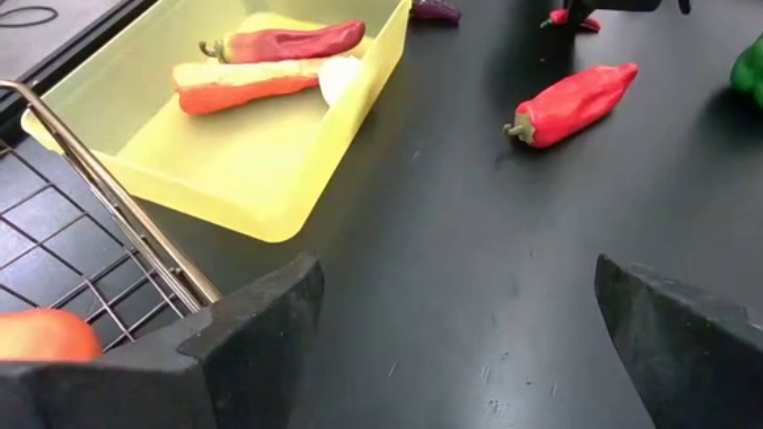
1. Panning which way, left or right, would bring the tray at (234,167) through the centre of the view before it exits?
Left
2. An arrow drawn on the photo from the red tomato at (45,335) to the dark red pepper at (575,101) points which way horizontally, right or left?
Right
3. To stretch a string straight from the camera to one object, which needs the shorter string, the dark red pepper at (575,101) or the red tomato at (45,335)?
The red tomato
4. Suppose the picture is rotated 360 degrees. Which side of the gripper would the dark red pepper at (575,101) then be on, left or right?
Right
